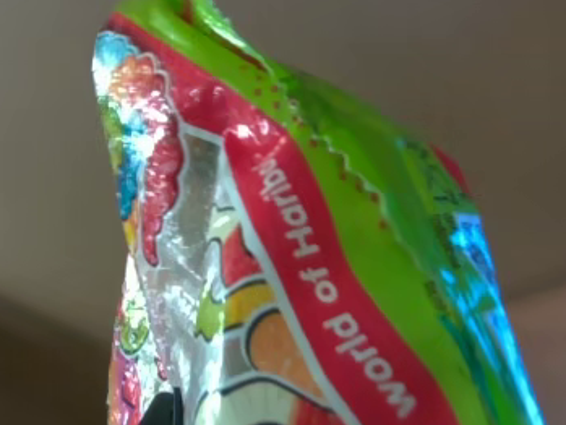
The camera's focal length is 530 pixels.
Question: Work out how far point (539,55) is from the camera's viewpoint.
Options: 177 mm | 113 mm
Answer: 177 mm

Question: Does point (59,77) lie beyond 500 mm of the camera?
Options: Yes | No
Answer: No

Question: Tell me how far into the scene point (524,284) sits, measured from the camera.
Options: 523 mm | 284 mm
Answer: 284 mm

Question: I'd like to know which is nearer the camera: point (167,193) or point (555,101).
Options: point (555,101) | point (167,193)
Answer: point (167,193)

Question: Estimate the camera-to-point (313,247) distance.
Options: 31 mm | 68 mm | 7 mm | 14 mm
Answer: 68 mm

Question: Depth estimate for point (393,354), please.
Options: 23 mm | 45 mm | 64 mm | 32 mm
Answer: 64 mm

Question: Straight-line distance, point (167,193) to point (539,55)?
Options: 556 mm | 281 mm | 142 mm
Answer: 142 mm

